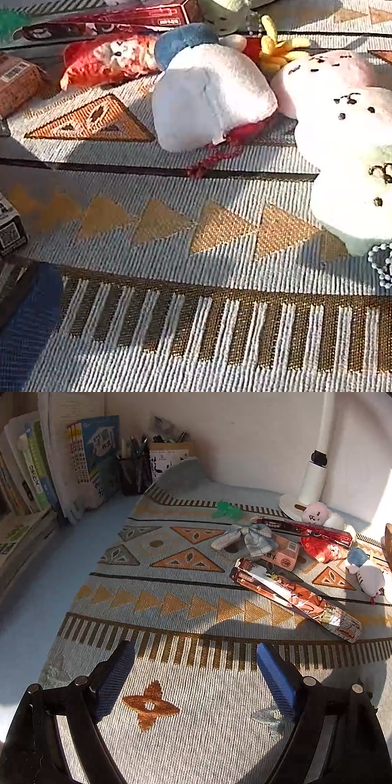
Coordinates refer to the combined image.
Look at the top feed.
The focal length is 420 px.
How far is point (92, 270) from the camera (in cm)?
16.4
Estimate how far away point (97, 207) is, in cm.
18.8
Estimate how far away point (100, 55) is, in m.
0.244
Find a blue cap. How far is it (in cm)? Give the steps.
Pixel: (184, 40)
Edge pixels: (154, 56), (211, 27)
Size in pixels = √((211 - 154)² + (56 - 27)²) = 64 px
Physical size ≈ 3.4 cm
Depth = focal length · physical size / size in pixels = 420 · 3.4 / 64 = 22.3 cm
